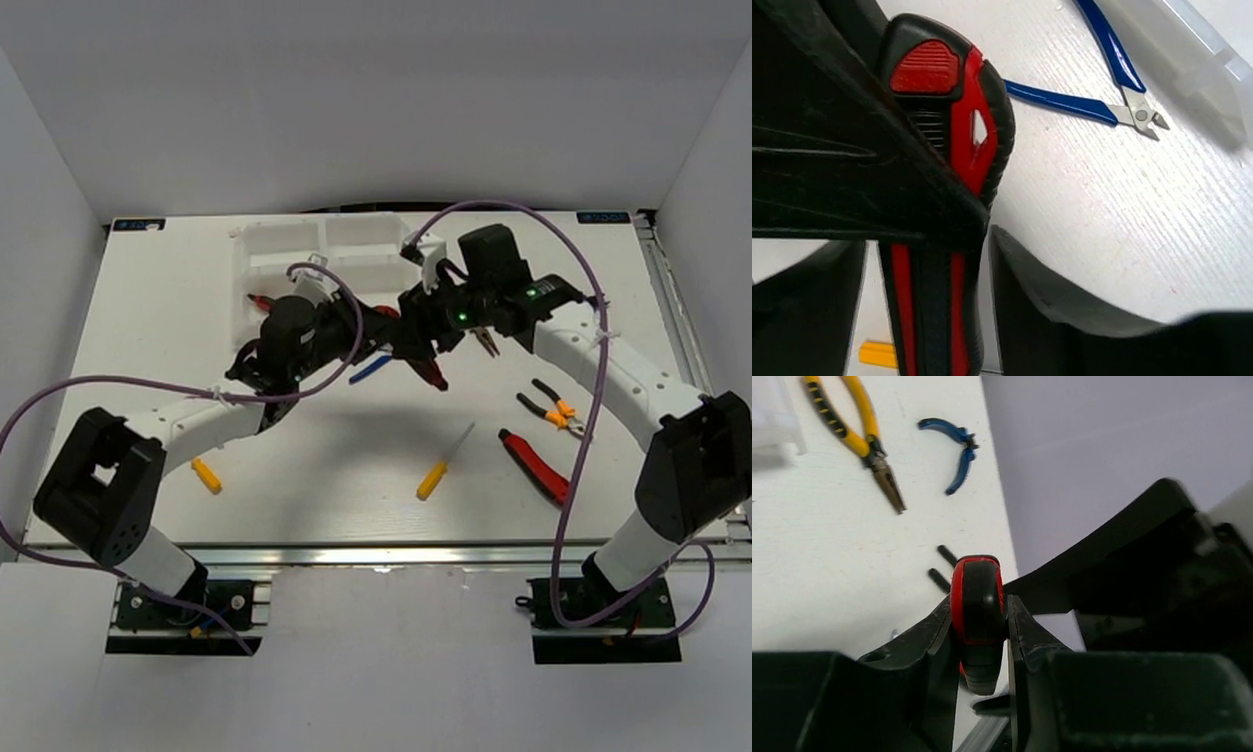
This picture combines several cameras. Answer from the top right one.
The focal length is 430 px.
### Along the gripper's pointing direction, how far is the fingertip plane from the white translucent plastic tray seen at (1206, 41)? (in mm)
115 millimetres more.

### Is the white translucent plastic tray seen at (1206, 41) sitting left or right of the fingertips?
Hmm, right.

